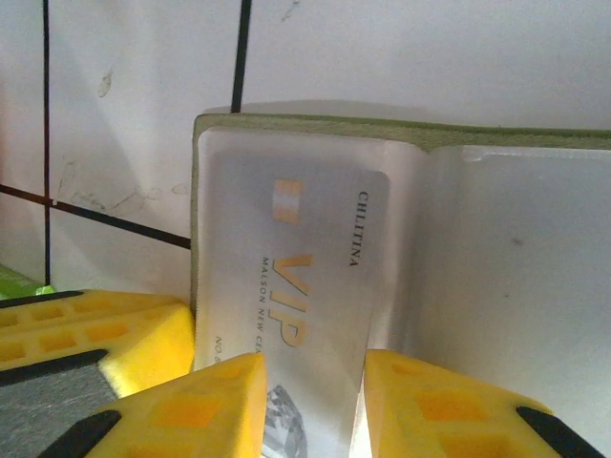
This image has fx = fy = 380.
[request] What depth does the camera see the point at (45, 59) at, in m?
[reply] 0.157 m
[request] Camera-to-point at (15, 337) range, in m?
[reply] 0.100 m
[request] Depth to the point at (435, 326), please. I need it in m.
[reply] 0.087 m
[request] How far off is the point at (242, 264) from whoever took this picture, in m?
[reply] 0.110 m
[request] Check which of the point at (162, 19) and the point at (59, 189) is farther from the camera.
[reply] The point at (59, 189)
[request] How far do you reckon the point at (435, 326) is from the point at (107, 54), in m?
[reply] 0.147 m
